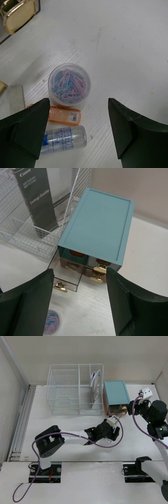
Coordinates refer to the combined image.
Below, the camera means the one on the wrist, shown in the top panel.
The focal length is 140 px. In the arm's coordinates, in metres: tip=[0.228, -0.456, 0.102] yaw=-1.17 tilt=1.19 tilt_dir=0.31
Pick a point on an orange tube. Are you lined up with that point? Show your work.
Orange tube: at (64, 115)
Going straight down, the gripper lands at: (72, 105)
Offset right in the picture: about -0.007 m
Offset up in the picture: about -0.010 m
Picture right, in the arm's axes = (cos(yaw), sin(yaw)) = (cos(-1.17), sin(-1.17)) = (0.390, -0.921)
Picture up, in the arm's axes = (-sin(yaw), cos(yaw)) = (0.921, 0.390)
Move = offset right * picture right + offset up * picture up = -0.007 * (0.390, -0.921) + (-0.010) * (0.921, 0.390) = (-0.012, 0.003) m
New position = tip + move = (0.228, -0.456) + (-0.012, 0.003) = (0.216, -0.453) m
Distance to move = sqrt((-0.012)^2 + 0.003^2) = 0.012 m
Lined up (within 0.02 m)? 0.012 < 0.02, so yes
